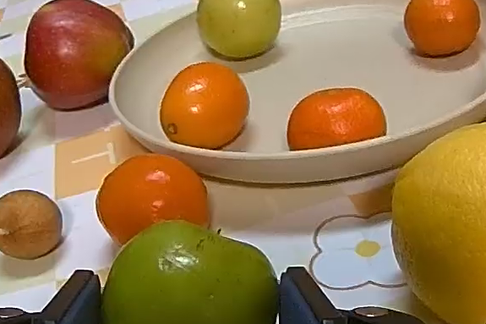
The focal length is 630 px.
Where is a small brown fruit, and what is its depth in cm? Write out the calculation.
Location: (24, 222)
Edges: (24, 190), (24, 259)
Apparent size = 259 - 190 = 69 px
Real size ≈ 2.6 cm
Depth = focal length × real size / apparent size = 630 × 2.6 / 69 = 23.7 cm
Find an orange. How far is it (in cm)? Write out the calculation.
Location: (202, 112)
Edges: (163, 95), (247, 113)
Apparent size = √((247 - 163)² + (113 - 95)²) = 86 px
Real size ≈ 3.6 cm
Depth = focal length × real size / apparent size = 630 × 3.6 / 86 = 26.4 cm
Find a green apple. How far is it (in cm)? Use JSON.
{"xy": [188, 299], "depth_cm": 13.1}
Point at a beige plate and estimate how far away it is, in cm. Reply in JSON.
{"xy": [343, 35], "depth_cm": 34.1}
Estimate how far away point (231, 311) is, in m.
0.13
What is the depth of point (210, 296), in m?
0.13
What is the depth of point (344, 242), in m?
0.21
